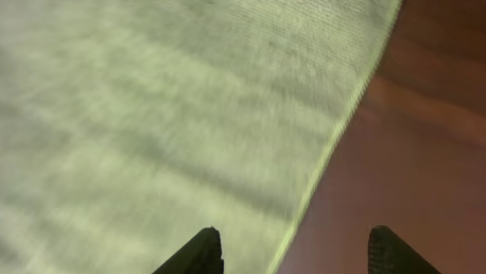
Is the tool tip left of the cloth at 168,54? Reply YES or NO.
NO
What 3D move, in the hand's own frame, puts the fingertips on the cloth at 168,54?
2.9 in left, 1.0 in up, 5.2 in forward
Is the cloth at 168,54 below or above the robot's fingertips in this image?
above
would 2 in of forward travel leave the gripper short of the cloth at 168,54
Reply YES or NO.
YES
